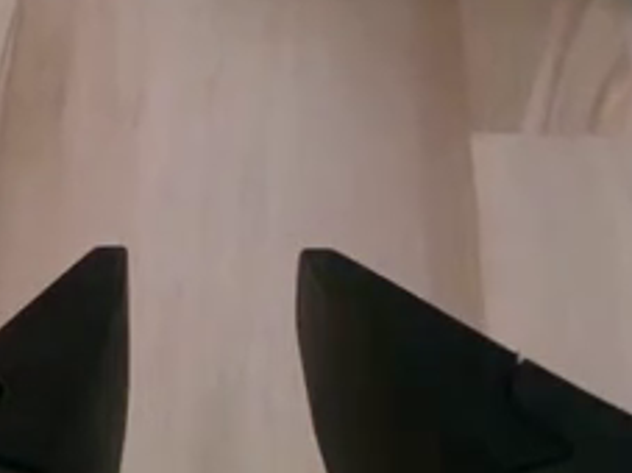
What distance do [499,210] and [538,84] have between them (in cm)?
4.2

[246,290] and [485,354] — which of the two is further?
[246,290]

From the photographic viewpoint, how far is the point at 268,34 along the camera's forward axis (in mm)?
279

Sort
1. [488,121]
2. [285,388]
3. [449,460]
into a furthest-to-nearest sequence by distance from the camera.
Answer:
[488,121]
[285,388]
[449,460]

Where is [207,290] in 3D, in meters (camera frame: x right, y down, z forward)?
(-0.030, 0.015, 0.248)

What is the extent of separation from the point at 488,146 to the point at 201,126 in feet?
0.268

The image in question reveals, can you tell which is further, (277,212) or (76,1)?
(76,1)

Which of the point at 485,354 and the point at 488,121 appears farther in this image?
the point at 488,121

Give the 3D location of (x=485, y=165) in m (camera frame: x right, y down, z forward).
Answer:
(0.046, -0.021, 0.265)

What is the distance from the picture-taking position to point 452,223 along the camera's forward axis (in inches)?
10.18

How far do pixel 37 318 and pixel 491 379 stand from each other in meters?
0.040

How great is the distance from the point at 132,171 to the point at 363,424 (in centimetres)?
18.5

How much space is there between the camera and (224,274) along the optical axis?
250 mm

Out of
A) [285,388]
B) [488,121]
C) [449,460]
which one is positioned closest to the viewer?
[449,460]

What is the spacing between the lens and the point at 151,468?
0.230 m

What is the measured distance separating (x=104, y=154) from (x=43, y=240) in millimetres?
32

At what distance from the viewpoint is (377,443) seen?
0.085 metres

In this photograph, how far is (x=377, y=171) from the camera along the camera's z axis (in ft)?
0.865

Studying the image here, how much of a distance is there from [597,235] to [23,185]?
159mm

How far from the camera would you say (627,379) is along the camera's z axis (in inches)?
9.66

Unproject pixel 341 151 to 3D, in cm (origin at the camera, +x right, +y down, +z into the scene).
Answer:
(0.6, -2.5, 26.5)

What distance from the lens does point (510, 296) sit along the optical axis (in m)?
0.252

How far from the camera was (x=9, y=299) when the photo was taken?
9.61 inches
